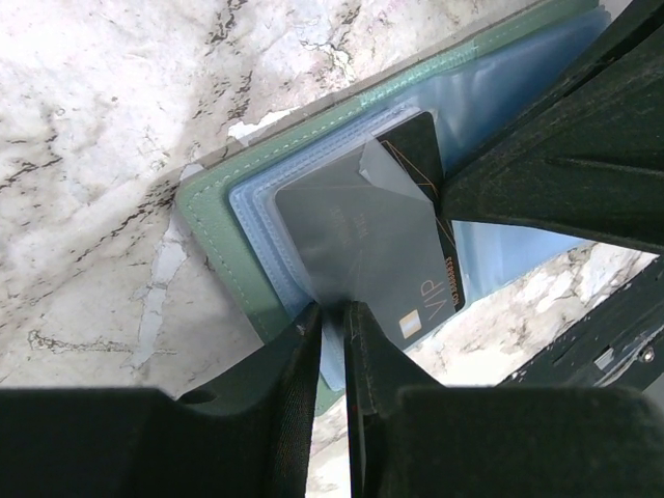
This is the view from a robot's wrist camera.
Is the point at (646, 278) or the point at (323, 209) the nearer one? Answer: point at (323, 209)
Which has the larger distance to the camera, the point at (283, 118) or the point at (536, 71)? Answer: point at (536, 71)
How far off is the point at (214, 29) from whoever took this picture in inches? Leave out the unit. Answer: 4.4
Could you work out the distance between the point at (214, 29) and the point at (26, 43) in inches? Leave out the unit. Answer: 1.6
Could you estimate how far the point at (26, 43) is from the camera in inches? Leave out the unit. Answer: 3.8
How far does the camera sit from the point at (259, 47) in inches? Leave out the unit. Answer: 4.6
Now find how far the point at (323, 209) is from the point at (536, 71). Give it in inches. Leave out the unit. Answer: 3.5
